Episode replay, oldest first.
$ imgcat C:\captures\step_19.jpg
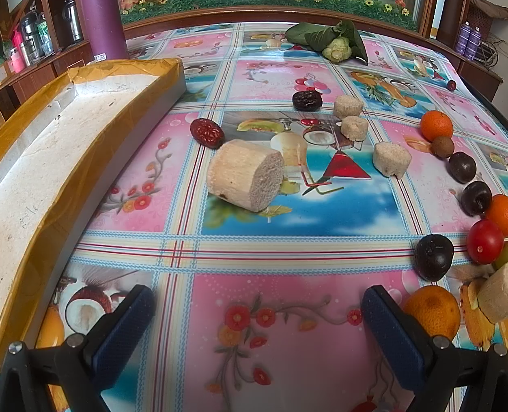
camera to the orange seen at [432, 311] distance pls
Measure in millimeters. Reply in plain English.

77 millimetres.

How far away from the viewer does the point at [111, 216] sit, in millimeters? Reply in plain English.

Around 142 millimetres.

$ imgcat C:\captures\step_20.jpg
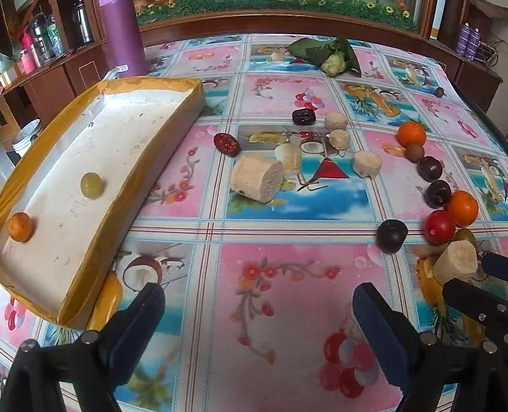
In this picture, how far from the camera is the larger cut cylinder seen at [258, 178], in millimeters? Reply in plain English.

It's roughly 184 millimetres from the lens.

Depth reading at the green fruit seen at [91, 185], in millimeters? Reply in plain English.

Looks like 204 millimetres.

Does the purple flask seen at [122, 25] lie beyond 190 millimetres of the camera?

yep

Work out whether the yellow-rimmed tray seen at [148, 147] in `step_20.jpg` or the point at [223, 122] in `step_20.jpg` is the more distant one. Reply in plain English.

The point at [223, 122] in `step_20.jpg`, I'd say.

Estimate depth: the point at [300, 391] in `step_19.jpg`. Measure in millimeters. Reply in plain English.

83 millimetres, roughly.

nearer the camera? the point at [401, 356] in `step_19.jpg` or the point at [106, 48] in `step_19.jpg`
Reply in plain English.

The point at [401, 356] in `step_19.jpg`.

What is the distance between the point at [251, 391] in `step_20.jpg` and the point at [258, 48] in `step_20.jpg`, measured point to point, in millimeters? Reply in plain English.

Roughly 531 millimetres.

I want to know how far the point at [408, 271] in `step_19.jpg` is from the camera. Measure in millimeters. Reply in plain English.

Looks like 116 millimetres.

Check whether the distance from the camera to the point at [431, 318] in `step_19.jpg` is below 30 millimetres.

nope

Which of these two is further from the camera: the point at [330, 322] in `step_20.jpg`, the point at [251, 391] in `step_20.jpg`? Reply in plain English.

the point at [330, 322] in `step_20.jpg`

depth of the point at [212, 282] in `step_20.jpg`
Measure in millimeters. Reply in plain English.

The depth is 164 millimetres.

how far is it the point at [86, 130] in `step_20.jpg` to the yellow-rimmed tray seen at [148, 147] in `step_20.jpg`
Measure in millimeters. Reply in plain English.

Close to 190 millimetres.

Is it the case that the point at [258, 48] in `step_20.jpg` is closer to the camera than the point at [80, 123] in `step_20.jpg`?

nope

